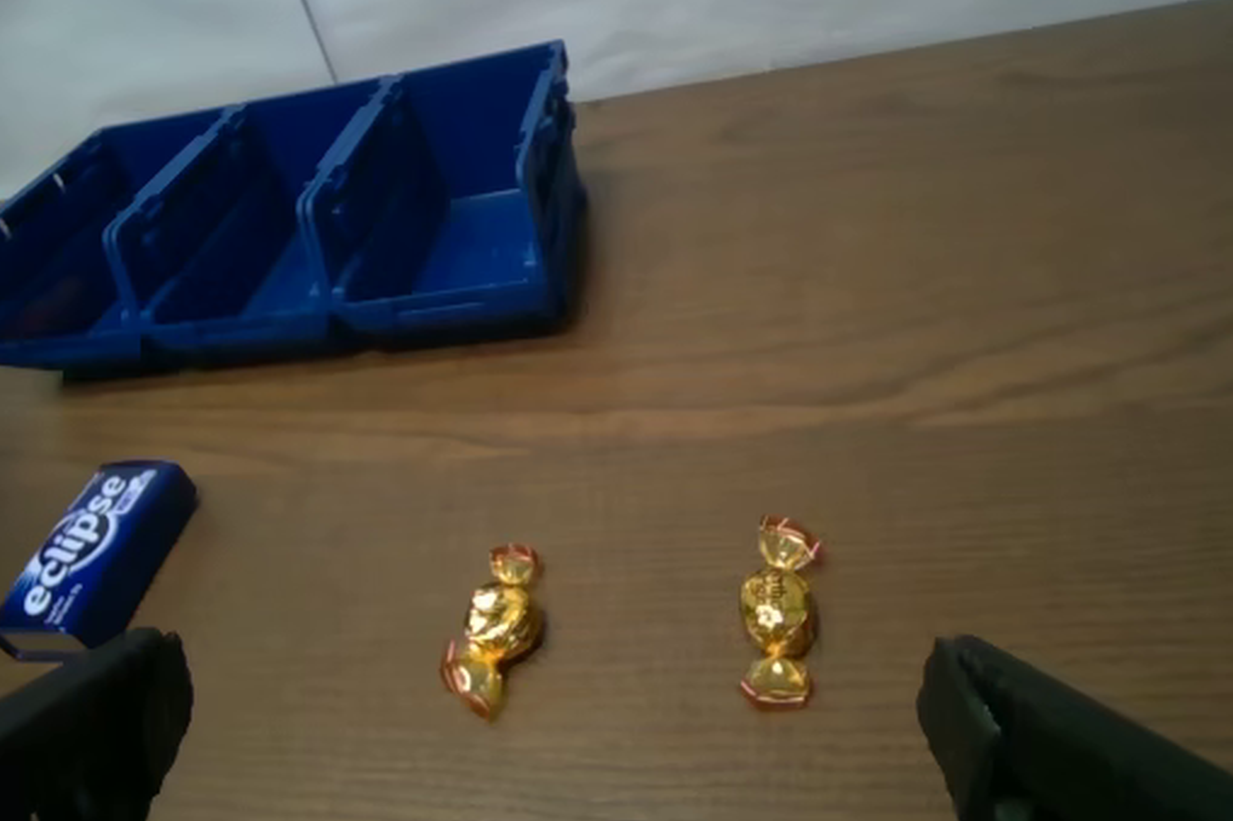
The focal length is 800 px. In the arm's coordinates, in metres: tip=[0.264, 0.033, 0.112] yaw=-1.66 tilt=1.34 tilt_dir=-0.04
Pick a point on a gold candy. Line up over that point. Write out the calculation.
Gold candy: at (505, 621)
Going straight down, the gripper lands: below the image
Gap right in the image ≈ -0.046 m
Gap up in the image ≈ 0.080 m
Image right, in the arm's axes = (cos(yaw), sin(yaw)) = (cos(-1.66), sin(-1.66)) = (-0.089, -0.996)
Image up, in the arm's axes = (-sin(yaw), cos(yaw)) = (0.996, -0.089)
Move = gap right · image right + gap up · image up = -0.046 · (-0.089, -0.996) + 0.080 · (0.996, -0.089) = (0.084, 0.039) m
Goal = tip + move = (0.264, 0.033) + (0.084, 0.039) = (0.348, 0.072) m
Distance to move = √(0.084² + 0.039²) = 0.093 m
Lined up before the move (within 0.02 m)? 0.093 ≥ 0.02, so no
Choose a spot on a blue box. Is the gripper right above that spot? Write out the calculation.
Blue box: at (90, 570)
Going straight down, the gripper lands: below the image
Gap right in the image ≈ -0.198 m
Gap up in the image ≈ 0.111 m
Image right, in the arm's axes = (cos(yaw), sin(yaw)) = (cos(-1.66), sin(-1.66)) = (-0.089, -0.996)
Image up, in the arm's axes = (-sin(yaw), cos(yaw)) = (0.996, -0.089)
Move = gap right · image right + gap up · image up = -0.198 · (-0.089, -0.996) + 0.111 · (0.996, -0.089) = (0.128, 0.187) m
Goal = tip + move = (0.264, 0.033) + (0.128, 0.187) = (0.392, 0.220) m
Distance to move = √(0.128² + 0.187²) = 0.227 m
Lined up (within 0.02 m)? 0.227 ≥ 0.02, so no
